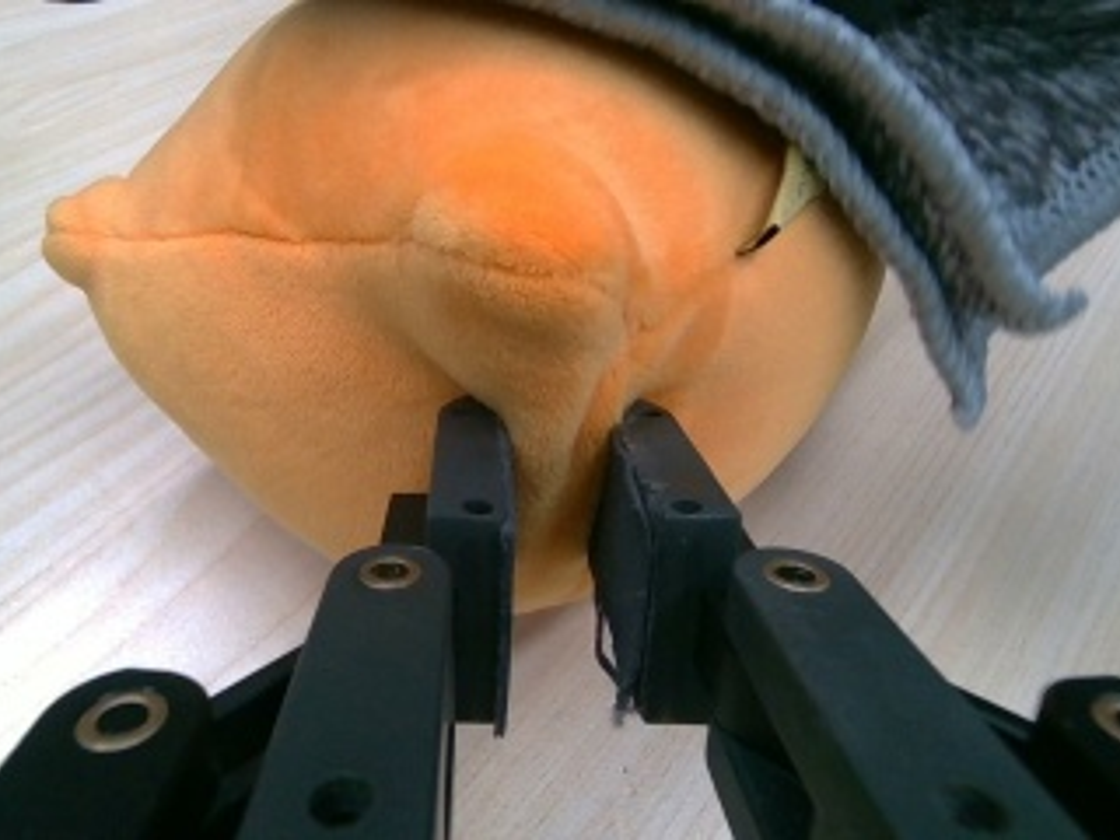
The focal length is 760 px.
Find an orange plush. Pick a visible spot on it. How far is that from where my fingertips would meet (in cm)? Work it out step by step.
Where the fingertips would meet: at (547, 470), depth ≈ 11.4 cm
Orange plush: at (442, 204), depth ≈ 8.0 cm
Forward = object depth − fingertip depth = 8.0 − 11.4 = -3.4 cm
Right of the fingertips ≈ -1.4 cm
Down from the fingertips ≈ -3.0 cm
Total distance = √(forward² + right² + down²) = √((-3.4)² + (-1.4)² + (-3.0)²) = 4.7 cm
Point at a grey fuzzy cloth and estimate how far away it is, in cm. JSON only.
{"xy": [992, 117], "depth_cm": 10.9}
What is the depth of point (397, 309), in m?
0.090
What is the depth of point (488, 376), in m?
0.089
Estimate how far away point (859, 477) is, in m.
0.182
